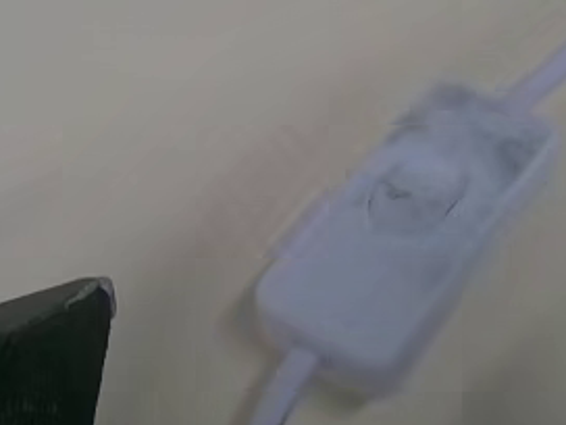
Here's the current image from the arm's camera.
Planning a pinch grasp on the small white oblong plastic switch at 363,286: how wide is it? Answer in a sentence. Answer: The width across the small white oblong plastic switch at 363,286 works out to 2.5cm.
What's the z-distance of the small white oblong plastic switch at 363,286 from the camera? Answer in a sentence. Answer: The small white oblong plastic switch at 363,286 lies at roughly 12.8cm from the camera.
